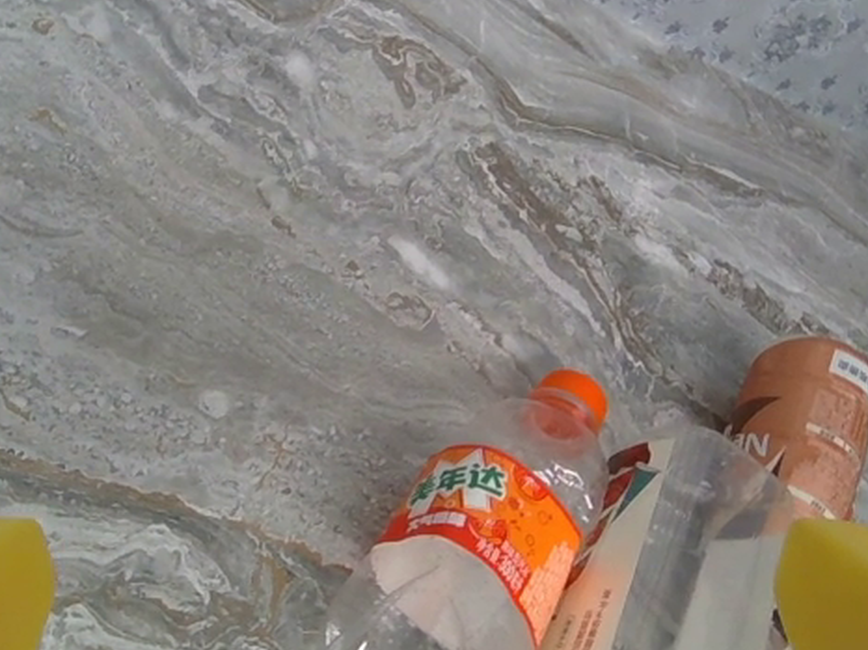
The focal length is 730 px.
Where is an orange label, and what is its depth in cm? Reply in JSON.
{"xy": [474, 498], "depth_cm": 22.7}
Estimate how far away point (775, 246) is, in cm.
46.3
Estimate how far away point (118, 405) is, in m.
0.24
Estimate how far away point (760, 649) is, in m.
0.24
